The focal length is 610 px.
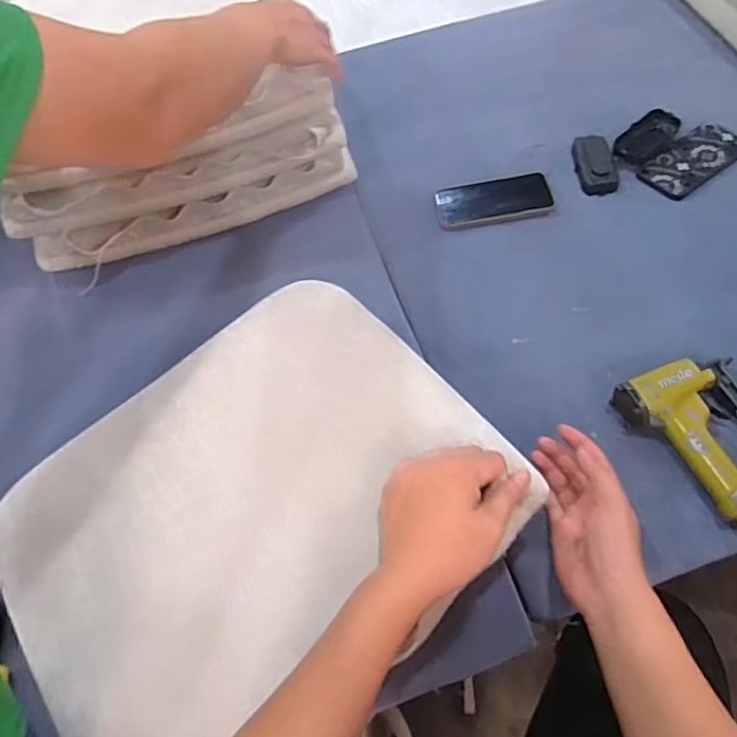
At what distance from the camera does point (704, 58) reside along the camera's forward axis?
3.271 ft

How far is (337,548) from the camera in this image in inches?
20.97

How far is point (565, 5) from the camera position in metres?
1.173

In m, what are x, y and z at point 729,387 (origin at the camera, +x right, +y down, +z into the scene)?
(0.393, 0.021, 0.635)

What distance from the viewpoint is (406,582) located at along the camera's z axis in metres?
0.436

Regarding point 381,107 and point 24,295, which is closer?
point 24,295

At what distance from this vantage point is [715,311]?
2.349ft

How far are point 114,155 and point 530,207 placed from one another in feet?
1.897

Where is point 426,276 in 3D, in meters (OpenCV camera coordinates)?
(0.080, -0.124, 0.823)

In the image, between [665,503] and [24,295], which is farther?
[24,295]

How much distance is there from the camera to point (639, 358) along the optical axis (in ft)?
2.288

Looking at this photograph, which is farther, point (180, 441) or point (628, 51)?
point (628, 51)

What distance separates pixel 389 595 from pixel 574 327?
0.444 m

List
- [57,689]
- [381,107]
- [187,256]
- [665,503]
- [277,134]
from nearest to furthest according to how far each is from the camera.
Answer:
[57,689] → [665,503] → [277,134] → [187,256] → [381,107]

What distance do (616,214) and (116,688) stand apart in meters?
0.791

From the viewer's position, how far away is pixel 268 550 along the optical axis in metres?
0.541

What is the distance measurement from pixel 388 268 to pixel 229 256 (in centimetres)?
22.5

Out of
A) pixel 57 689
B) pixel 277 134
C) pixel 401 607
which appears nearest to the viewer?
pixel 401 607

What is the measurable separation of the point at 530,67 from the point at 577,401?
0.690 metres

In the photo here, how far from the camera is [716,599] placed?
1297mm

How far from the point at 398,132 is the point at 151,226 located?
41.6 centimetres

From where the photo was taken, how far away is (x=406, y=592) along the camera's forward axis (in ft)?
1.425

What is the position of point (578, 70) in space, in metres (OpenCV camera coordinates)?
(0.369, -0.520, 1.043)
